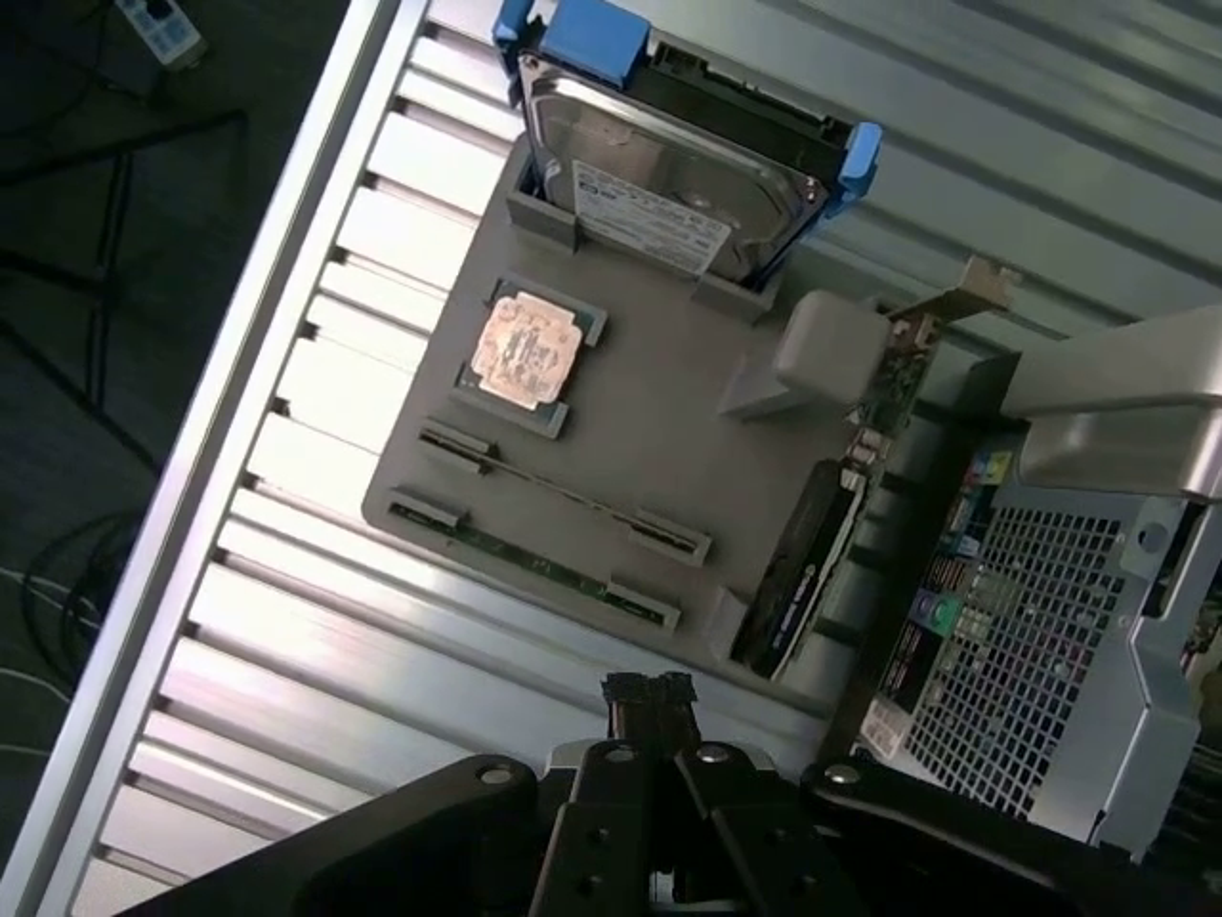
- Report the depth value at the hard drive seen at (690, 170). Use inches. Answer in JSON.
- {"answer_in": 9}
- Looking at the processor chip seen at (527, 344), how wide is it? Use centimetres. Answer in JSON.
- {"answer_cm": 4}
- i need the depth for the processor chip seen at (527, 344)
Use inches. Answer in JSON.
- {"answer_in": 14}
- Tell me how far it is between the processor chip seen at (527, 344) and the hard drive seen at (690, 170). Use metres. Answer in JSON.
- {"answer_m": 0.13}
